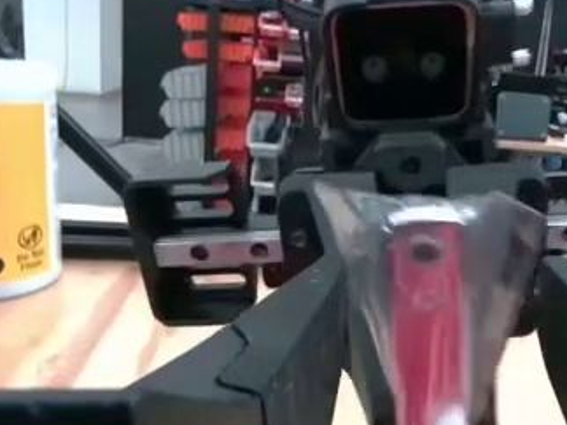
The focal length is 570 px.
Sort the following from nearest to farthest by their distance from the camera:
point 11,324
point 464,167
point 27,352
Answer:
point 464,167
point 27,352
point 11,324

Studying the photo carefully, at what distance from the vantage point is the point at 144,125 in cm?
416.8

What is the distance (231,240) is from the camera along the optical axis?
0.624ft

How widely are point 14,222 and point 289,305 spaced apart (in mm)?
536

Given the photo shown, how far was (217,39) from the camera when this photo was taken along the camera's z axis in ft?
8.401

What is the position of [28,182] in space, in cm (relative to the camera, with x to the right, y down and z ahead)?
(-22.7, -2.8, 55.8)

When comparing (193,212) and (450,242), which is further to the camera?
(193,212)

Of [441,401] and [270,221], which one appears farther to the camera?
[270,221]

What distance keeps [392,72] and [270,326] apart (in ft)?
0.410

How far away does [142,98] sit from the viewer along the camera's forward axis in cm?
414.6

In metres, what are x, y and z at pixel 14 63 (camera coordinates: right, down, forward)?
(-0.236, -0.134, 0.543)

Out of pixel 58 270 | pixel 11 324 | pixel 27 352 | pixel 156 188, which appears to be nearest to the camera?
pixel 156 188

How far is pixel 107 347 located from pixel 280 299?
0.454m

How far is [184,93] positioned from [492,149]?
2621 millimetres

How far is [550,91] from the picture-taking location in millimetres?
2072

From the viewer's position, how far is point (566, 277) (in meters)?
0.087

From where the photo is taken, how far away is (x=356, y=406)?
43.0 cm

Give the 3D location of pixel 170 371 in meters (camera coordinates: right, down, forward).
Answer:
(-0.012, 0.017, 0.066)

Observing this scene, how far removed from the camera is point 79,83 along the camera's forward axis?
521.5 centimetres

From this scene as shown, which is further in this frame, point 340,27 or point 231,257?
point 231,257

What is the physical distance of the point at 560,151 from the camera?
2.069m

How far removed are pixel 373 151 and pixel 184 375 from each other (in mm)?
129

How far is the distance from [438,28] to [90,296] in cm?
50.5
